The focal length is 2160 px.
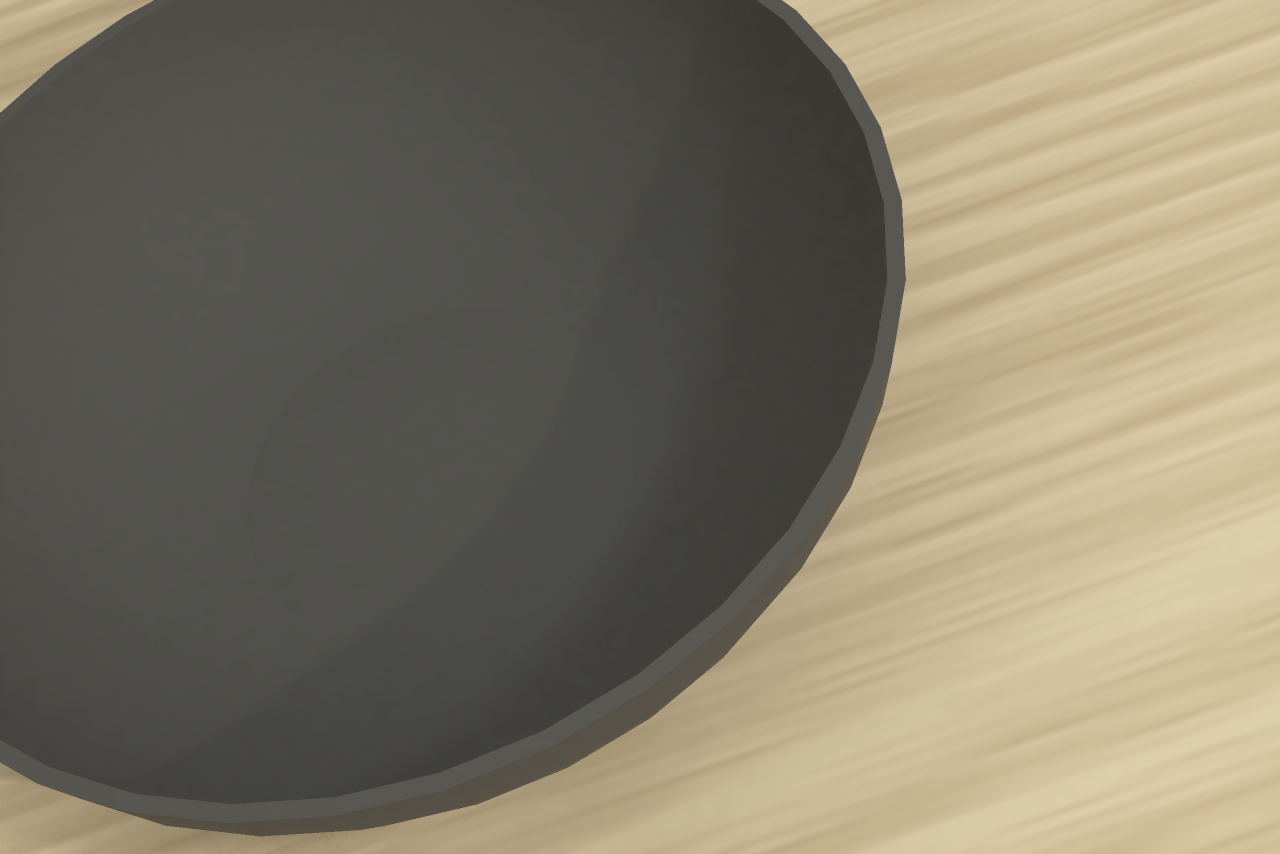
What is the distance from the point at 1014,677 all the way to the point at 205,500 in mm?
160

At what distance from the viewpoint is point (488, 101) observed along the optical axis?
0.44m

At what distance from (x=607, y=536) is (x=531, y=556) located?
0.048ft

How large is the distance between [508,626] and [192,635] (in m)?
0.06

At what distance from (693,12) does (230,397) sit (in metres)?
0.12

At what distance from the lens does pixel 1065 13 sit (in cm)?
45.0

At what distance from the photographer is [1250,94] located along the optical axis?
42.8cm

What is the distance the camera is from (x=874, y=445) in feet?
1.32

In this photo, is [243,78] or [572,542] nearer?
[572,542]

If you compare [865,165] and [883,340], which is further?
[865,165]

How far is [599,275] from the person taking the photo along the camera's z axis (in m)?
0.43

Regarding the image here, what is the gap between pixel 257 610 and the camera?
0.41m

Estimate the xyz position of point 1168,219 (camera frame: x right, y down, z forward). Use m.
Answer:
(0.101, -0.040, 0.415)

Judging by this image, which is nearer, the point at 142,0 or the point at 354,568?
the point at 354,568

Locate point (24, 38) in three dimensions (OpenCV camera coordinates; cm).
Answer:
(-14.7, -9.3, 51.8)

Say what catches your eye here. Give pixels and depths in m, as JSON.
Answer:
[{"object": "bowl", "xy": [416, 388], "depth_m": 0.427}]

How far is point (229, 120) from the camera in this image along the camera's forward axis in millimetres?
439

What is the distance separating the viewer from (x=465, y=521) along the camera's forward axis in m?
0.41
